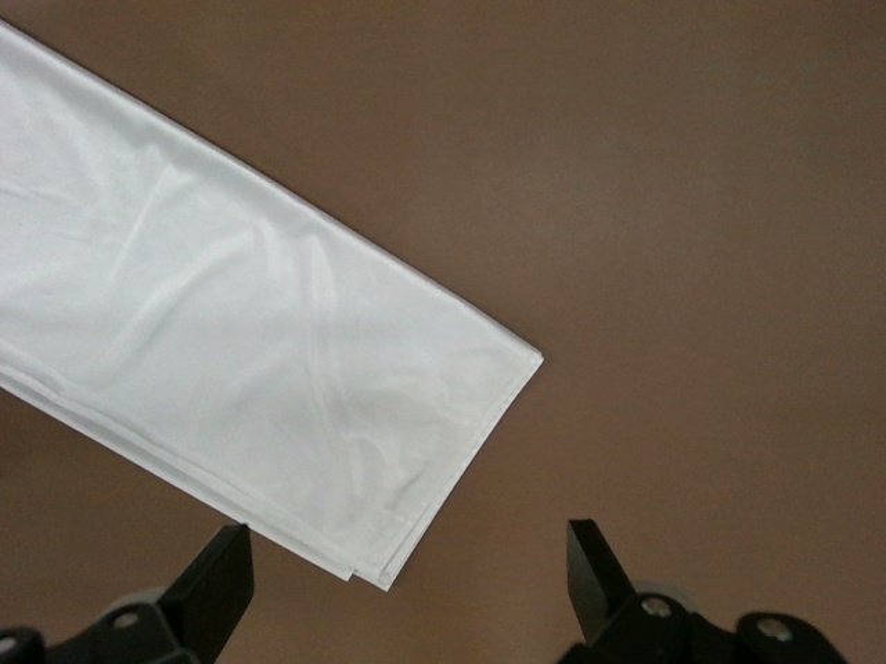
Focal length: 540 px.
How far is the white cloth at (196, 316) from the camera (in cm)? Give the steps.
True span ≈ 35.5 cm
Opposite edges: (116, 451), (275, 185)
Span in the image = √((275 − 116)² + (451 − 185)²) = 310 px
Distance from the camera = focal length × true span ÷ span in the image = 540 × 35.5 ÷ 310 = 61.8 cm
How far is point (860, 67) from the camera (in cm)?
54.2
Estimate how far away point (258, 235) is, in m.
0.575
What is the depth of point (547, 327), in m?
0.587
